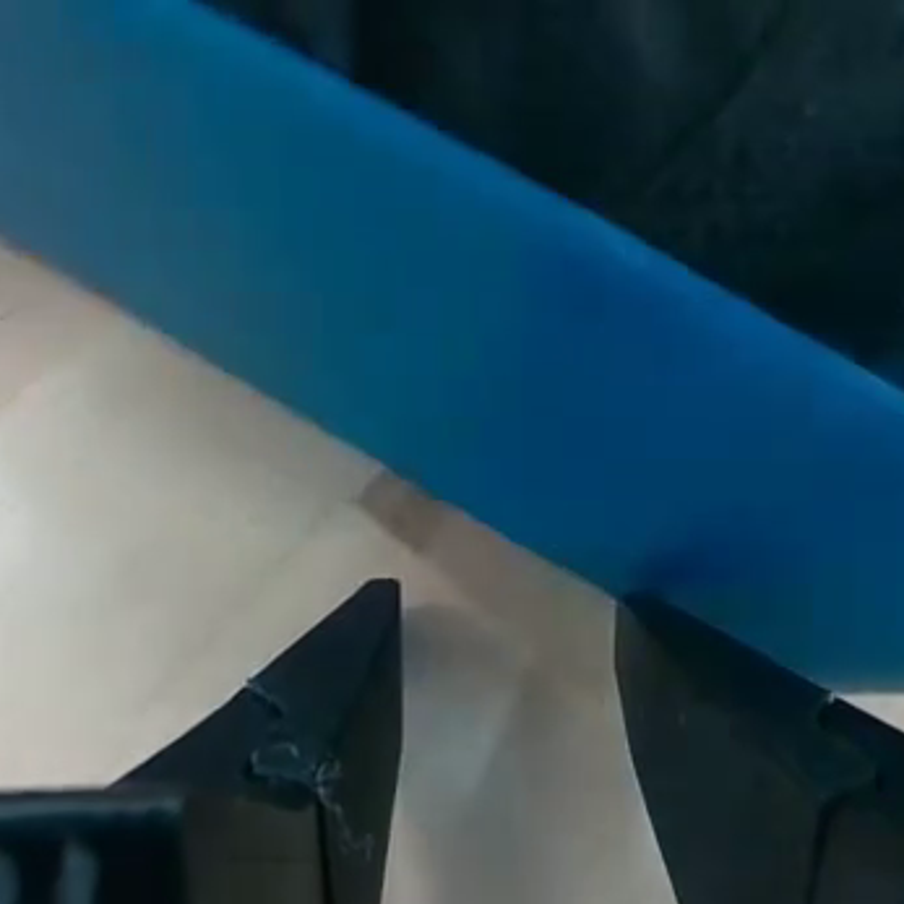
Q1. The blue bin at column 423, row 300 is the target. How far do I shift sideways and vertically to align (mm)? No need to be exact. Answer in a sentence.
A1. Lining up the fingers on the blue bin means moving them 12 mm left and 44 mm up.

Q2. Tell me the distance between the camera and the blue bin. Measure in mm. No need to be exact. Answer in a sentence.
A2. As far as I can tell, the blue bin is 76 mm from the camera.

